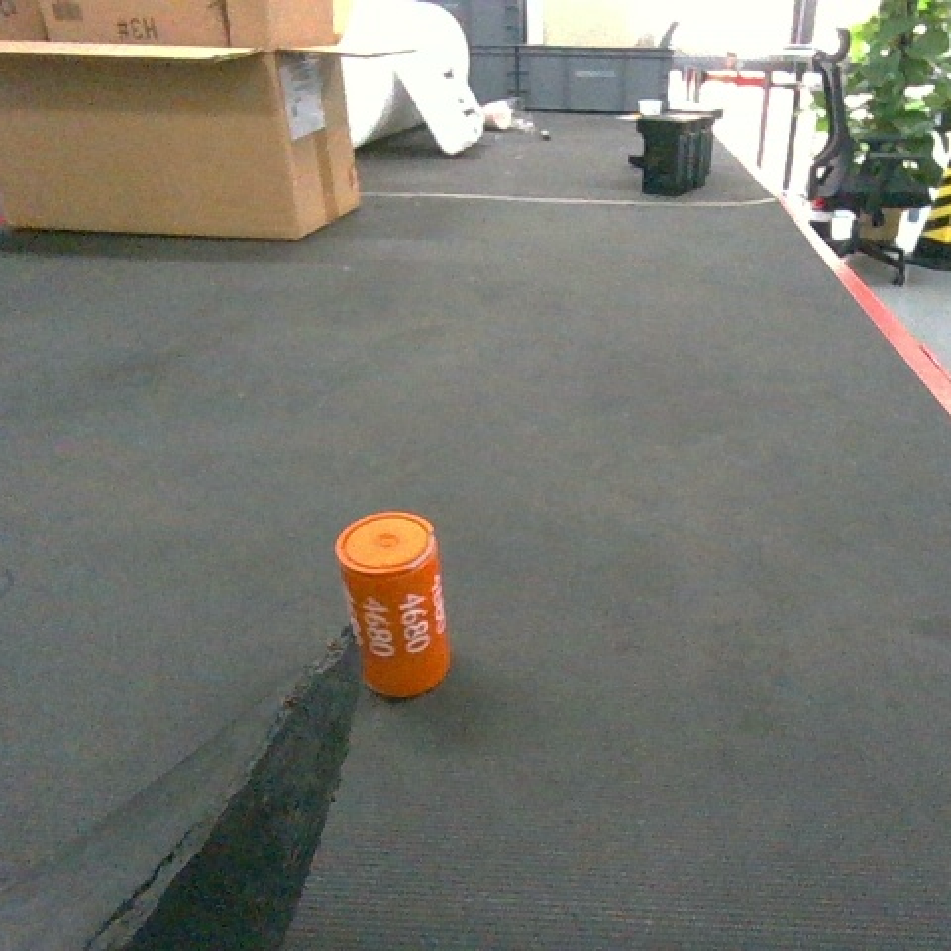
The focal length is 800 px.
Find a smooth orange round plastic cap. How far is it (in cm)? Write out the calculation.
Position in the image: (383, 543)
Edge pixels: (337, 542), (428, 542)
Size in pixels = 428 - 337 = 91 px
True size ~ 4.1 cm
Distance from the camera = focal length * true size / size in pixels = 800 * 4.1 / 91 = 36.0 cm
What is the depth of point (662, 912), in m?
0.301
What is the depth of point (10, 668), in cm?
40.1
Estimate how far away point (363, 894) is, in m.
0.305
